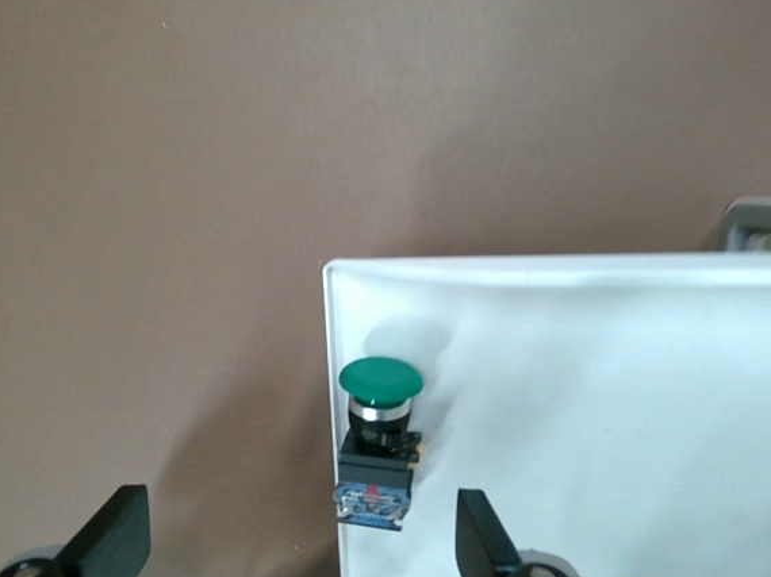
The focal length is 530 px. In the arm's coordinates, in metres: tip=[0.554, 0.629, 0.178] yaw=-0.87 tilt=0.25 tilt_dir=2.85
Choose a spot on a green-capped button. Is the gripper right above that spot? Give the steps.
Green-capped button: at (382, 383)
Going straight down, the gripper lands at: (351, 404)
Error right in the image ≈ 0.013 m
Error up in the image ≈ 0.009 m
Image right, in the arm's axes = (cos(yaw), sin(yaw)) = (cos(-0.87), sin(-0.87)) = (0.645, -0.764)
Image up, in the arm's axes = (-sin(yaw), cos(yaw)) = (0.764, 0.645)
Move = error right * image right + error up * image up = 0.013 * (0.645, -0.764) + 0.009 * (0.764, 0.645) = (0.015, -0.004) m
New position = tip + move = (0.554, 0.629) + (0.015, -0.004) = (0.569, 0.625) m
Length of the move = sqrt(0.015^2 + (-0.004)^2) = 0.016 m
Lined up (within 0.02 m)? 0.016 < 0.02, so yes
